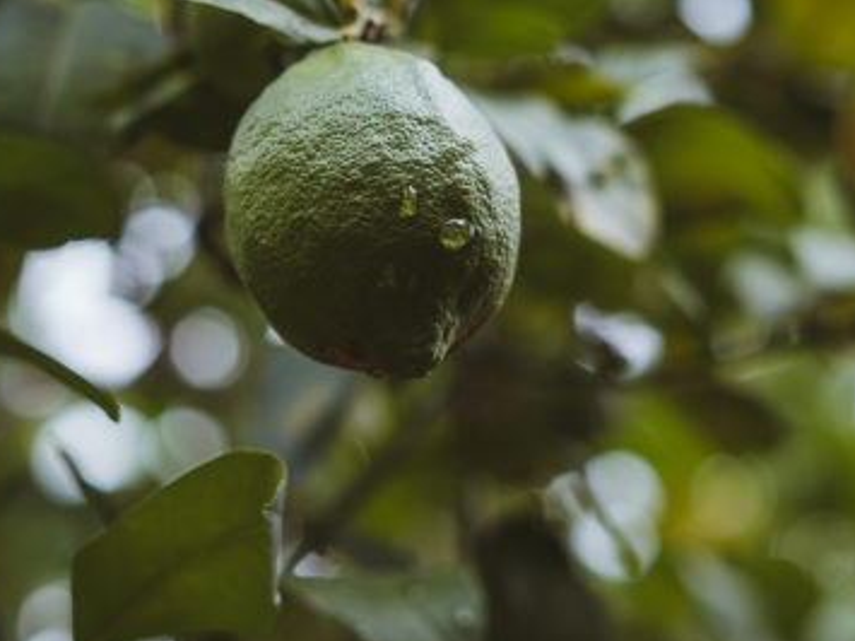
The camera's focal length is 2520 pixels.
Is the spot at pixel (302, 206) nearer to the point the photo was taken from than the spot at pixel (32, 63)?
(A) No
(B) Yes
(B)

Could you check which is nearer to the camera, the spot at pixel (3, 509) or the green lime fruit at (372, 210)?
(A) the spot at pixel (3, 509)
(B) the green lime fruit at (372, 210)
(B)

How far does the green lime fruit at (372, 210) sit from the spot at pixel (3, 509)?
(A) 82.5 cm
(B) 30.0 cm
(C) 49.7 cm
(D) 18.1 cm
(C)

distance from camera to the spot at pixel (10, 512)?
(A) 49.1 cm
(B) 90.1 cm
(B)

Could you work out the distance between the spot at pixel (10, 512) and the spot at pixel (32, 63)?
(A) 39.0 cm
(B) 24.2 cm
(A)

